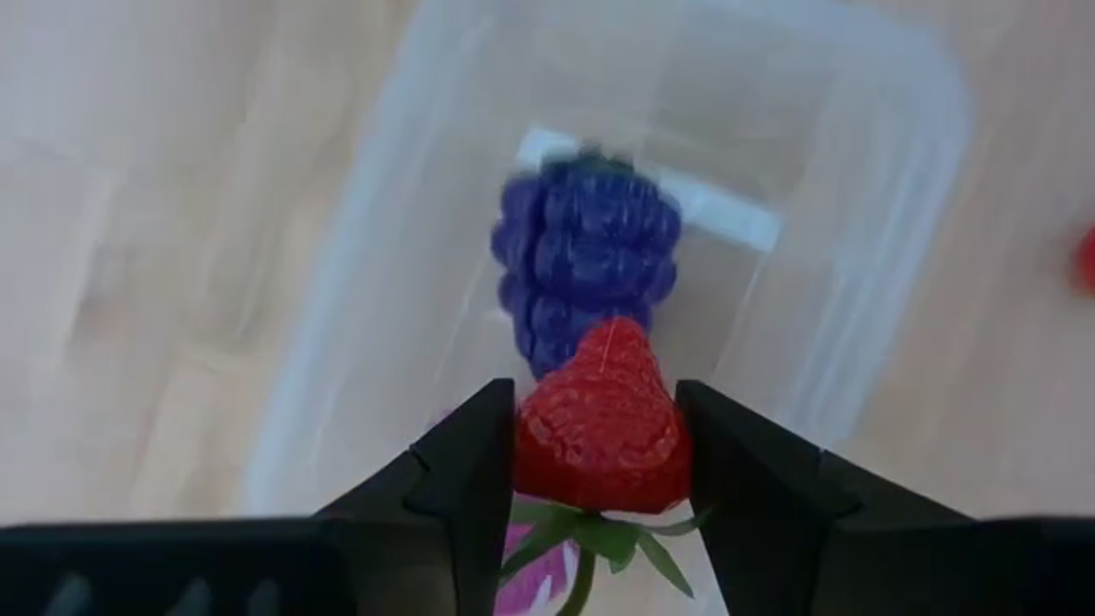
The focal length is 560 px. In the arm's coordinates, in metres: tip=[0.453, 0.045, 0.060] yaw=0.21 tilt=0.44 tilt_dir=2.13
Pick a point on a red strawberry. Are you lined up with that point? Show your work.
Red strawberry: at (603, 425)
Spot straight below the gripper: (602, 409)
Offset right in the picture: about 0.002 m
Offset up in the picture: about 0.000 m
Picture right, in the arm's axes = (cos(yaw), sin(yaw)) = (cos(0.21), sin(0.21)) = (0.978, 0.208)
Picture up, in the arm's axes = (-sin(yaw), cos(yaw)) = (-0.208, 0.978)
Move = offset right * picture right + offset up * picture up = 0.002 * (0.978, 0.208) + 0.000 * (-0.208, 0.978) = (0.002, 0.000) m
New position = tip + move = (0.453, 0.045) + (0.002, 0.000) = (0.455, 0.045) m
Length of the move = sqrt(0.002^2 + 0.000^2) = 0.002 m
Lined up (within 0.02 m)? 0.002 < 0.02, so yes
